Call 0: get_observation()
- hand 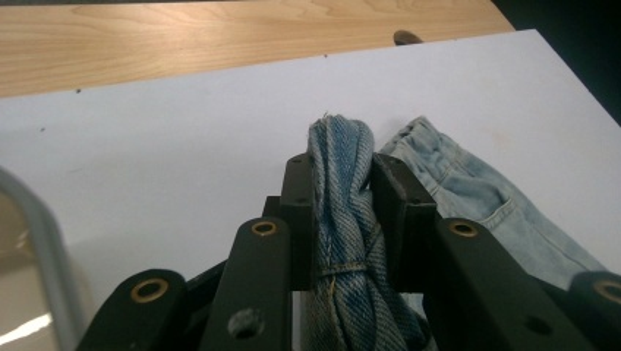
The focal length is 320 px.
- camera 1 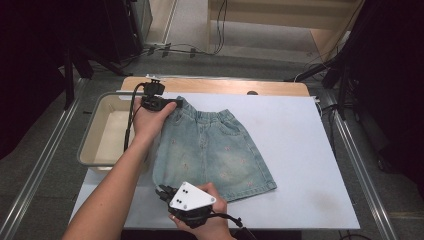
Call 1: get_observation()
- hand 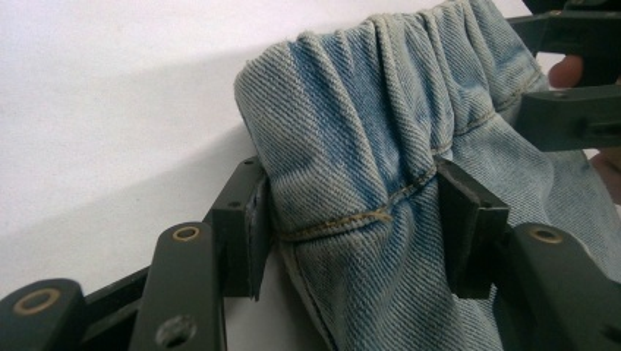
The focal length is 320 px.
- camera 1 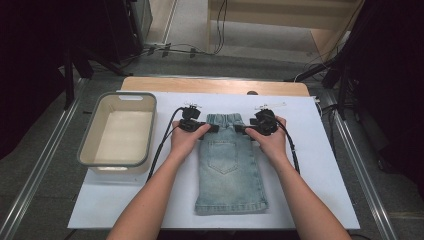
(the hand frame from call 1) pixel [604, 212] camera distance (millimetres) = 145
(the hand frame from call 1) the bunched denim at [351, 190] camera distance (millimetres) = 73
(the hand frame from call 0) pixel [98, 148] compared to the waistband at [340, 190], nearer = waistband at [340, 190]
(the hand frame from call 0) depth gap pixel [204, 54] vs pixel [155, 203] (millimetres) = 87
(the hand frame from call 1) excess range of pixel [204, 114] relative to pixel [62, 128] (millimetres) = 24
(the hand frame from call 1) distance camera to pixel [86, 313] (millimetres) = 55
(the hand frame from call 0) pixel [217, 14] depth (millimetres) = 309
